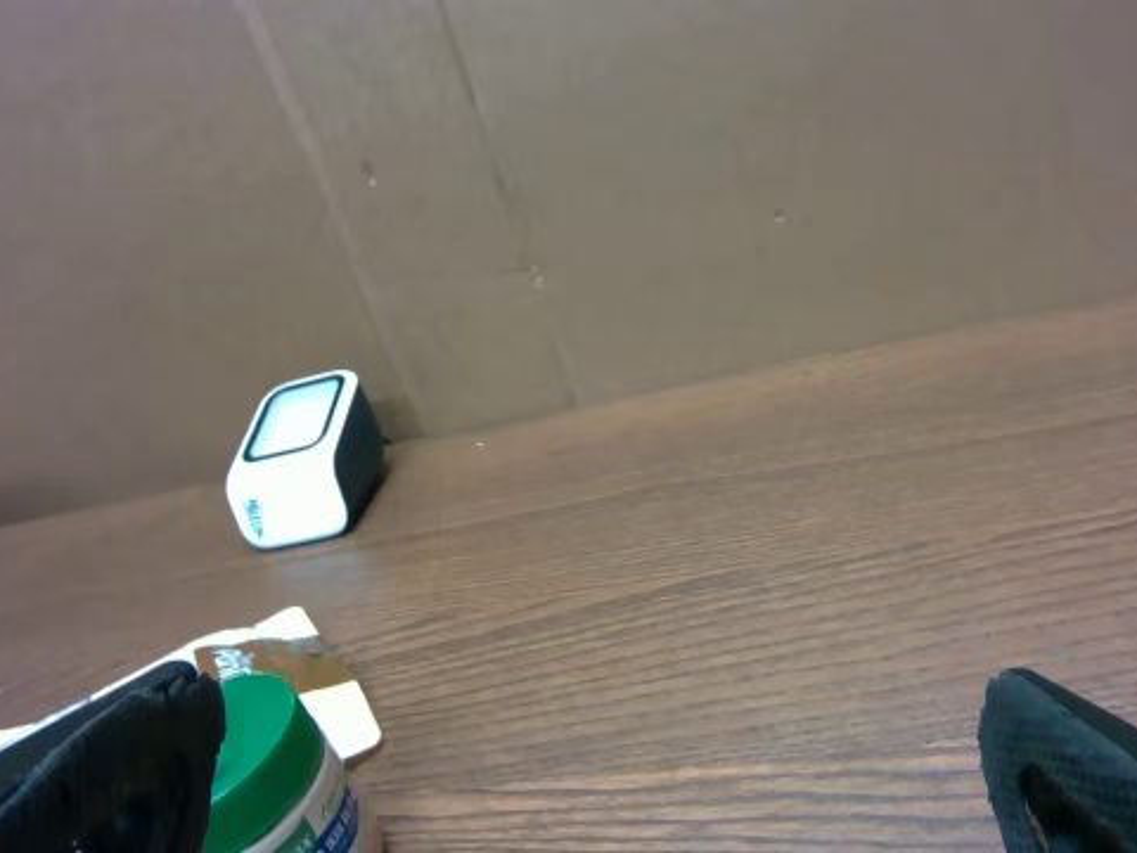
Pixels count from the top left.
Relative to the white barcode scanner, does the green-lidded jar belong to the foreground or the background of the shot?
the foreground
If the robot was trying to centre the green-lidded jar, did its aim overshoot to the right?
yes
Suppose the right side of the image were blacked out. Would the white barcode scanner be hidden?
no
Going by the picture, should the green-lidded jar be shifted left or right to make it less off-centre?
right
